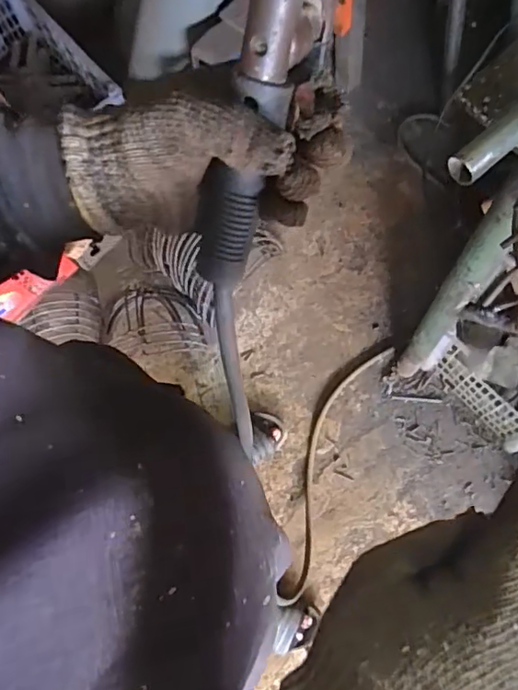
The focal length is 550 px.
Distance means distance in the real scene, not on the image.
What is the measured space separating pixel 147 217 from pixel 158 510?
0.589ft

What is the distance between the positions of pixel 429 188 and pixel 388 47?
0.57 m

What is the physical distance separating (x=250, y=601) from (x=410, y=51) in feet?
5.89

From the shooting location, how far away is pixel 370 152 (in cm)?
144.5

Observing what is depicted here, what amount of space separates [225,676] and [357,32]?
4.585ft

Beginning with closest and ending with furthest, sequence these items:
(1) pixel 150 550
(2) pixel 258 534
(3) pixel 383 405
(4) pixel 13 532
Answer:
(4) pixel 13 532, (1) pixel 150 550, (2) pixel 258 534, (3) pixel 383 405

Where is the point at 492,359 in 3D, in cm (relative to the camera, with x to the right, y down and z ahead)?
(48.4, 2.9, 108.7)

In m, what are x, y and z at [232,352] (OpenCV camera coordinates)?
(-0.019, 0.006, 0.411)

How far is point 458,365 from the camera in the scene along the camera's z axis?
3.486ft

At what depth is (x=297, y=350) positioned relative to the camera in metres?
1.31

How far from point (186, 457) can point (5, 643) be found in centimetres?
11.8

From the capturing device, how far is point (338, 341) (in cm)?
130.4

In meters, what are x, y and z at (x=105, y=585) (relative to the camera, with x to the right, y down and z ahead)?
(-0.060, 0.095, 0.222)

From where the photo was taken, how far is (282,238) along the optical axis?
4.608 feet

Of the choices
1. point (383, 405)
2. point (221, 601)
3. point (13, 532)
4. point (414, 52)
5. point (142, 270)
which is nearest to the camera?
point (13, 532)

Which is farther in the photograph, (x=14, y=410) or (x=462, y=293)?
(x=462, y=293)

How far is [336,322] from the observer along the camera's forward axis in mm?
1320

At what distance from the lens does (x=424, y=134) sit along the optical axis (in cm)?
142.5

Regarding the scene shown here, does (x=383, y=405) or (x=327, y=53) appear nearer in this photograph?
(x=327, y=53)

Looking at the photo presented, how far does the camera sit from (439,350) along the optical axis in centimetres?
109.3

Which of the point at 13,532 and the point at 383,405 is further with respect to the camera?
the point at 383,405

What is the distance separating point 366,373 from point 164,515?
106.0 cm

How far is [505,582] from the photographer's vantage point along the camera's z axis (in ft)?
0.59
